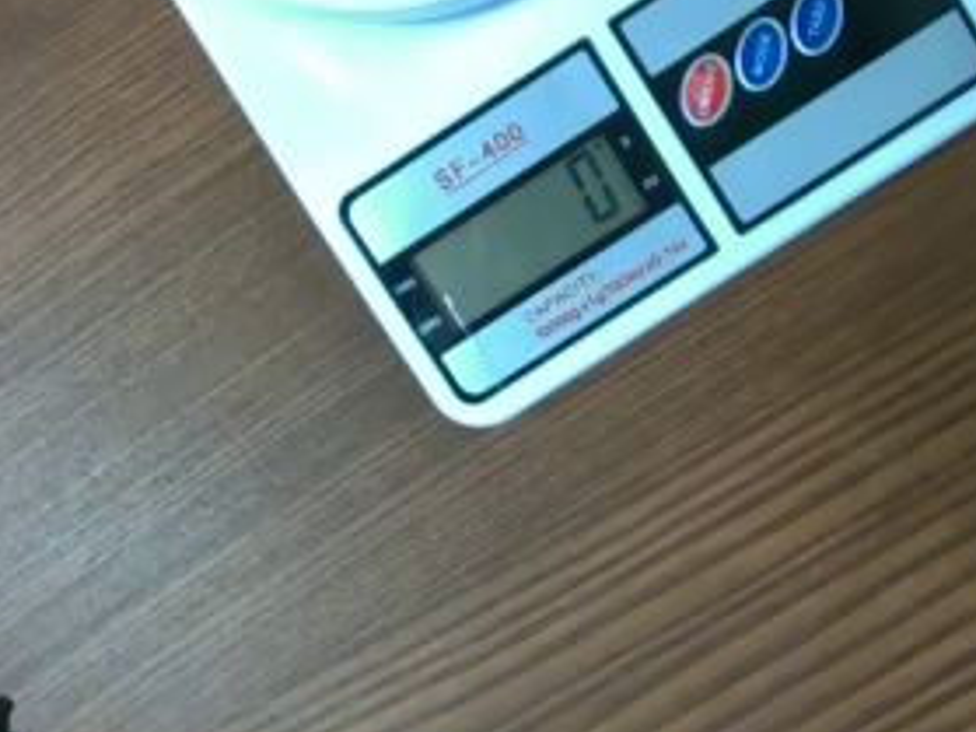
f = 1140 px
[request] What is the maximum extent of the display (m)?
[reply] 0.050 m
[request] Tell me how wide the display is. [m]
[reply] 0.020 m
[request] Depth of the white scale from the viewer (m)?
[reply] 0.252 m
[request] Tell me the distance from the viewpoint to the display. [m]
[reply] 0.255 m
